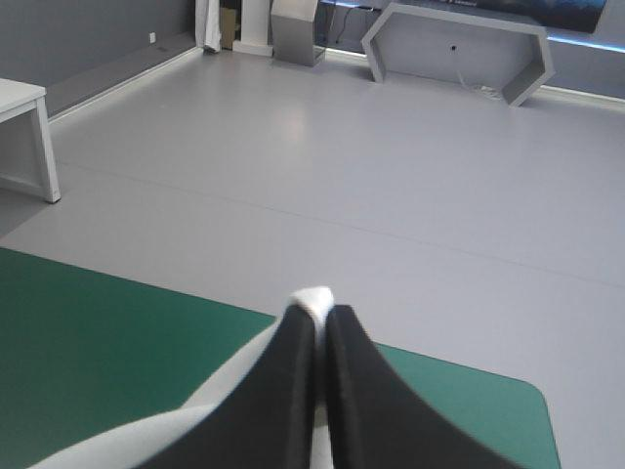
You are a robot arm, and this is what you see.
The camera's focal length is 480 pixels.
distance camera the spot at (240,396)
No need to be exact. Reply in plain English. Answer: The spot at (240,396) appears at a camera distance of 3in.
distance camera the spot at (247,383)
No need to be exact. Reply in plain English. Answer: The spot at (247,383) appears at a camera distance of 3in.
distance camera the spot at (217,433)
No need to be exact. Reply in plain English. Answer: The spot at (217,433) appears at a camera distance of 3in.
distance camera the spot at (369,350)
No need to be exact. Reply in plain English. Answer: The spot at (369,350) appears at a camera distance of 4in.
